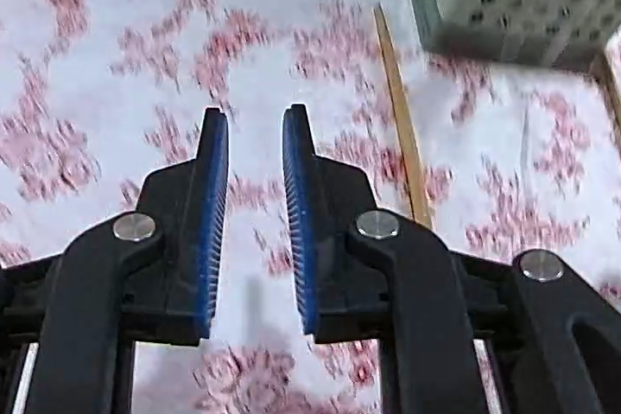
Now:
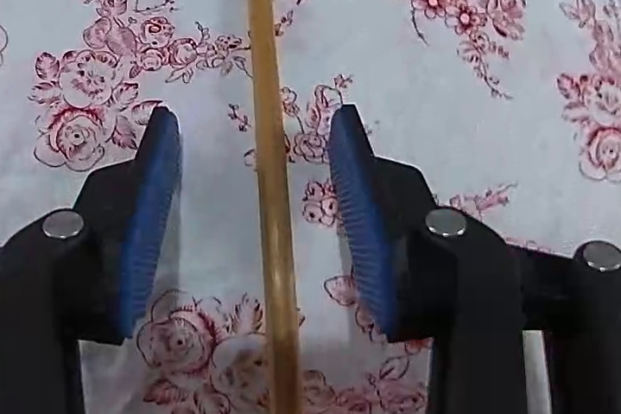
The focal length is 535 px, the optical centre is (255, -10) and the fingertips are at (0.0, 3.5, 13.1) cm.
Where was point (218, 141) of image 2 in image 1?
[246, 253]
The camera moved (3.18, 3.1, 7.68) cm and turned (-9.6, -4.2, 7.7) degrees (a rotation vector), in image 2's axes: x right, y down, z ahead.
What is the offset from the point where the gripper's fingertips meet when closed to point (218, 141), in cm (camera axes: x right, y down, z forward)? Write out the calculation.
Match in image 1: (246, 253)
Lens distortion: noticeable, but triangulation still works here
Corrected for the turn = (246, 253) rotated by (9.6, 4.2, -7.7) degrees = (312, 147)
Parallax in x = 312 - 218 = 94 px
Pixels from centre = 312 - 255 = 57 px
Depth = (focal length × move right - pixels from centre × move ahead) / parallax = (535 × 3.18 - 57 × 7.68) / 94 = (1701.3 - 437.76) / 94 = 1263.54 / 94 = 13.4 cm
Right of the camera = (x - centre x) × depth / focal length = (218 - 255) × 13.4 / 535 = -0.9 cm
Down from the camera = (y - centre y) × depth / focal length = (141 - (-10)) × 13.4 / 535 = 3.8 cm
Offset = (right, down, depth) - fingertips = (-0.9, 3.8, 13.4) - (0.0, 3.5, 13.1) = (-0.9, 0.3, 0.3) cm
Would closing now pinch that exact spot? yes
